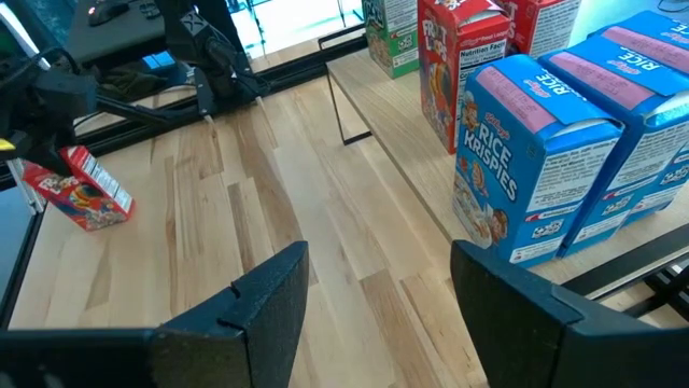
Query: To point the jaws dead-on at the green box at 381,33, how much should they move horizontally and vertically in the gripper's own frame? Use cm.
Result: right by 2.3; up by 8.7
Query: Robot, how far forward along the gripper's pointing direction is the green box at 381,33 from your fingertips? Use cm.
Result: 33.9
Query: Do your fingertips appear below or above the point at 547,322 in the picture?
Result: Above.
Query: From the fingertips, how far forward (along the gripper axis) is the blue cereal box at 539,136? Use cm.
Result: 5.8
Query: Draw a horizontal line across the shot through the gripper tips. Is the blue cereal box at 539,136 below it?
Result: Nope.
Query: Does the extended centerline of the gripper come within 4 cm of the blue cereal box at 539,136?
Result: Nope.
